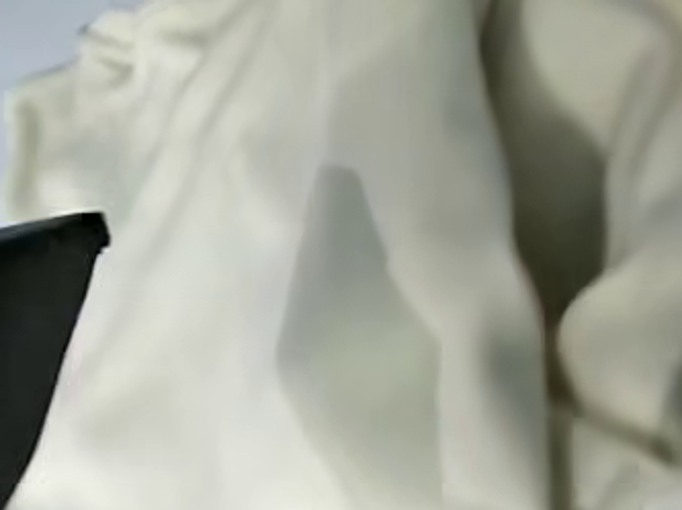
Distance from camera: which is greater, the spot at pixel [642, 365] or the spot at pixel [181, 62]?
Answer: the spot at pixel [181, 62]
Find the depth of the spot at pixel [531, 427]. Report lengths in inches.
Answer: about 2.8 inches
Would you say the spot at pixel [674, 316] lies more than 4 inches from where the camera is?
Answer: no
